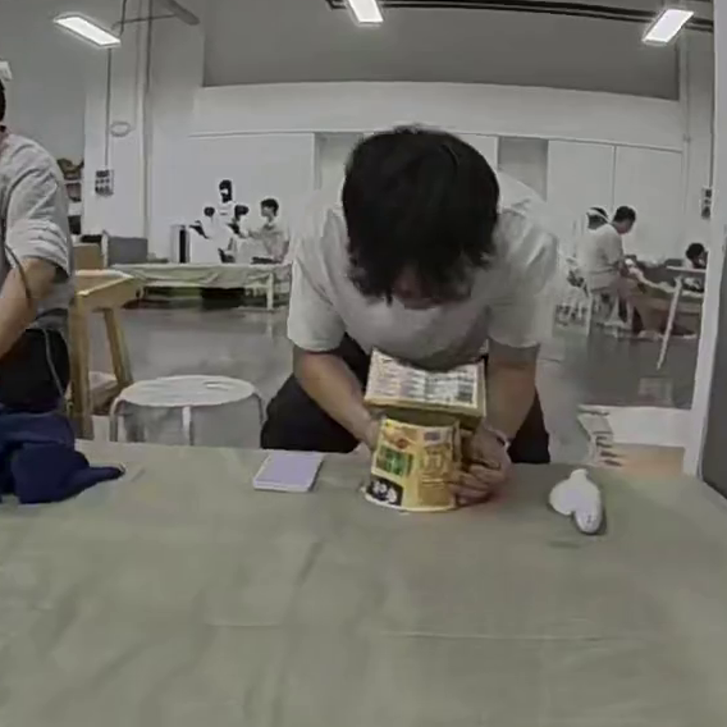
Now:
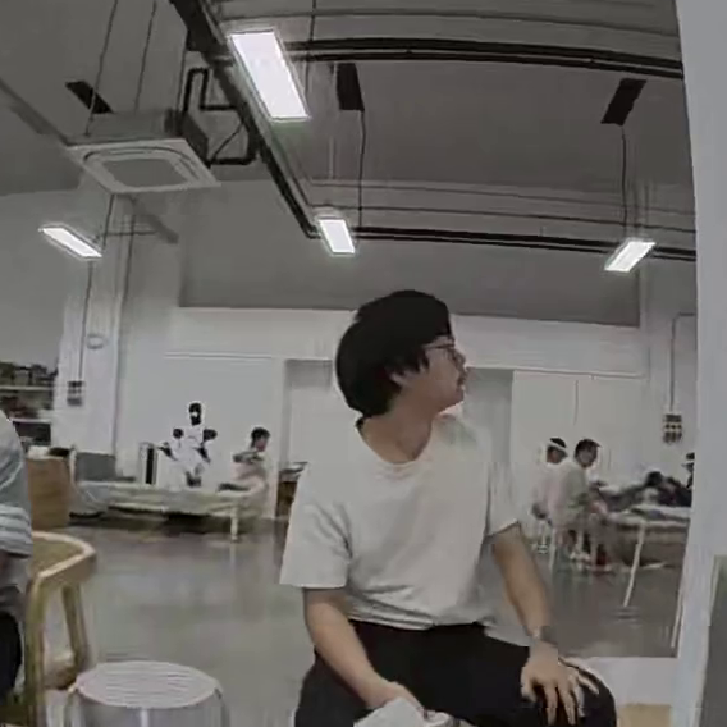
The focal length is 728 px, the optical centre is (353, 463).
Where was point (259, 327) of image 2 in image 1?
[286, 101]
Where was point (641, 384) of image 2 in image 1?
[681, 157]
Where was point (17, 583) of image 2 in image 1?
[62, 303]
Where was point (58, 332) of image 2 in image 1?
[81, 123]
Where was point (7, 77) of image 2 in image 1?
out of view
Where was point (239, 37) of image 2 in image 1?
out of view
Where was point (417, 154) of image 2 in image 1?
out of view
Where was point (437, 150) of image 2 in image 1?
out of view
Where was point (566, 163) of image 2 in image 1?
out of view
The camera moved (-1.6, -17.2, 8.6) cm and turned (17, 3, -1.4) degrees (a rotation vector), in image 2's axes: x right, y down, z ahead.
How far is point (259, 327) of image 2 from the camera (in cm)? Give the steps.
Same point in image 1: (286, 101)
Lens distortion: too large to triangulate
Depth by eye ≈ 964.4 cm
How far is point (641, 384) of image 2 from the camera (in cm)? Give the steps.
Same point in image 1: (681, 157)
Lens distortion: too large to triangulate
Depth by eye ≈ 932.8 cm
